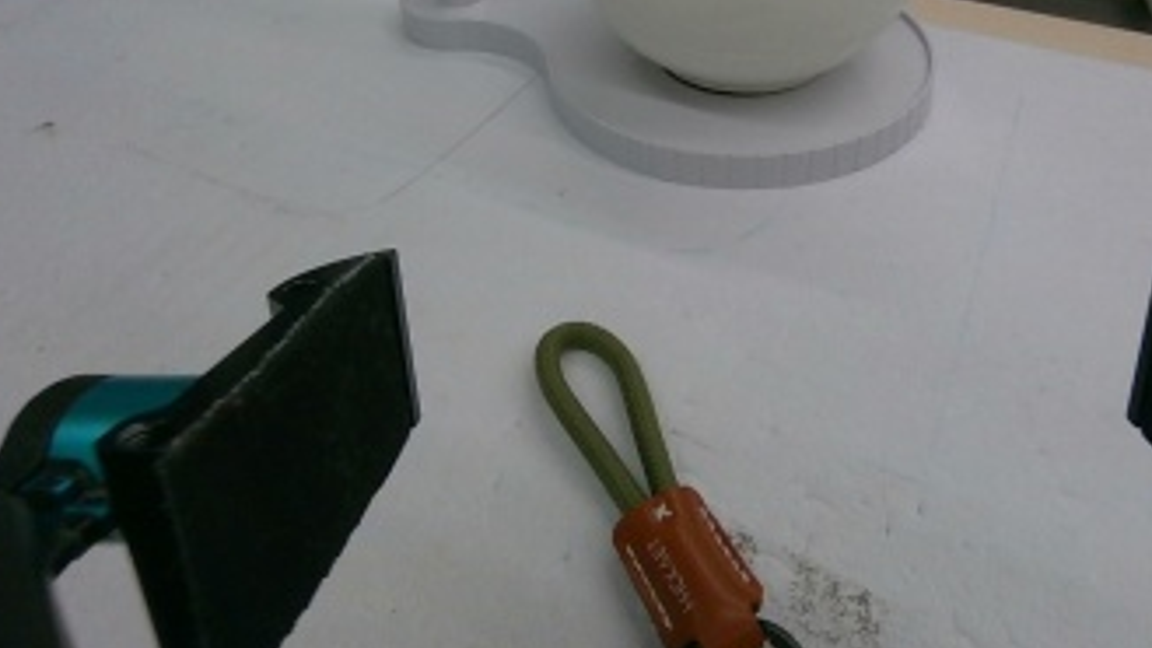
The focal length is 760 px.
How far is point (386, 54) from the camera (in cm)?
35.7
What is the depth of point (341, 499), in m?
0.075
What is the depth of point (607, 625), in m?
0.169
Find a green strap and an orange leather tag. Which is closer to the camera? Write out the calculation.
Green strap: pixel (572, 338), depth ≈ 22.5 cm
Orange leather tag: pixel (698, 586), depth ≈ 16.1 cm
Compare the depths: 16.1 < 22.5
Answer: orange leather tag
